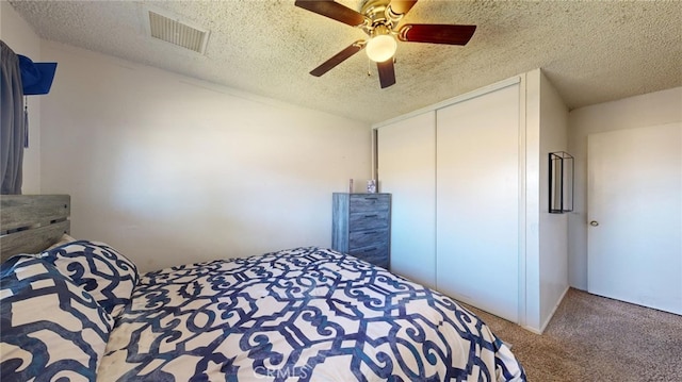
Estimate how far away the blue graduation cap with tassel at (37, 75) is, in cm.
134.0
